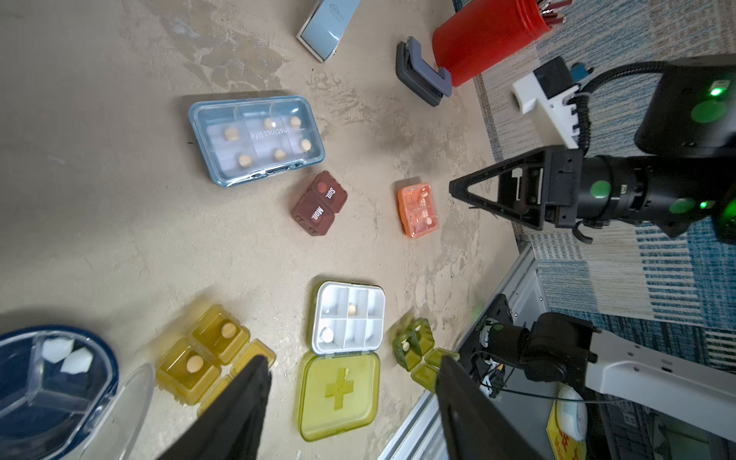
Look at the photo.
Centering the tool tip on the lid located at (x=259, y=139) calls for a sideways translation of 8.5 cm left.
To bring the jaws onto the lid located at (x=259, y=139) vertically in the wrist view, the gripper should travel 4.7 cm up.
Along the camera's viewing axis, the lid located at (x=259, y=139) is 22.8 cm out.
